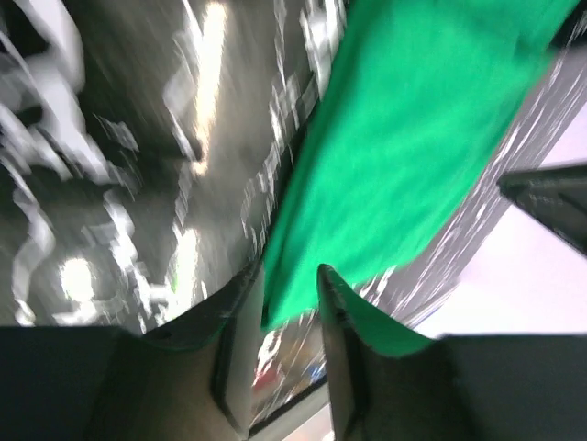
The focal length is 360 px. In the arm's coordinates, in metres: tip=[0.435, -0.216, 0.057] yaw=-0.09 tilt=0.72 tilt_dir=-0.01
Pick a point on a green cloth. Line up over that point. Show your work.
Green cloth: pixel (433, 77)
Spot straight below the gripper: (232, 214)
Offset right in the picture ~ 0.108 m
Offset up in the picture ~ 0.045 m
Picture right, in the arm's axes = (cos(yaw), sin(yaw)) = (cos(-0.09), sin(-0.09)) = (0.996, -0.090)
Picture up, in the arm's axes = (-sin(yaw), cos(yaw)) = (0.090, 0.996)
Move = offset right * picture right + offset up * picture up = 0.108 * (0.996, -0.090) + 0.045 * (0.090, 0.996) = (0.112, 0.035) m
New position = tip + move = (0.435, -0.216) + (0.112, 0.035) = (0.547, -0.181) m
Distance to move = sqrt(0.112**2 + 0.035**2) = 0.117 m
Lined up before the move (within 0.02 m)? 0.117 >= 0.02, so no
